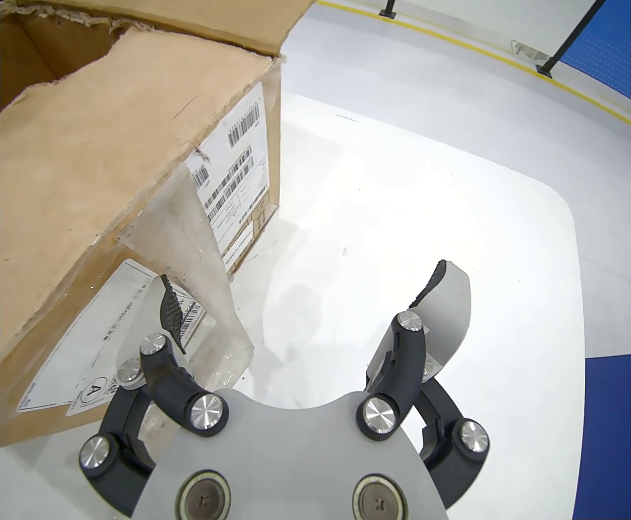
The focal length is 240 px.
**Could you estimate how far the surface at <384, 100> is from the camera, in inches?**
approximately 57 in

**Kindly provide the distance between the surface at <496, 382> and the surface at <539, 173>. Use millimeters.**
approximately 1751 mm

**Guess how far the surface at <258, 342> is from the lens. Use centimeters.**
approximately 23 cm

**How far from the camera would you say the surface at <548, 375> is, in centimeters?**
approximately 23 cm

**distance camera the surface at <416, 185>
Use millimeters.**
approximately 314 mm

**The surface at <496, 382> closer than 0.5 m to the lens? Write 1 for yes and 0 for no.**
1

